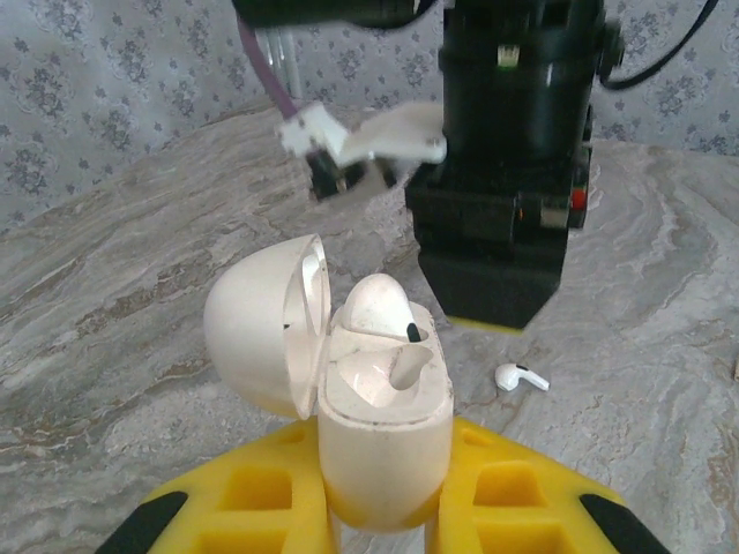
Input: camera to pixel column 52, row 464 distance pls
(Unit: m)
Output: Depth: 0.261 meters.
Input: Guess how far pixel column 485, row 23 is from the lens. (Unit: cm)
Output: The depth is 15.1 centimeters.
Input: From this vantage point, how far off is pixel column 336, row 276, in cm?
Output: 37.5 centimeters, roughly.
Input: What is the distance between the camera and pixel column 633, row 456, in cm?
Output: Pixel column 633, row 456 sits about 24.6 centimeters away.
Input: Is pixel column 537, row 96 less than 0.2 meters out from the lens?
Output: Yep.
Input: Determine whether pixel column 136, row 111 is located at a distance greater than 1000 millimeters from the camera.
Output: Nope.
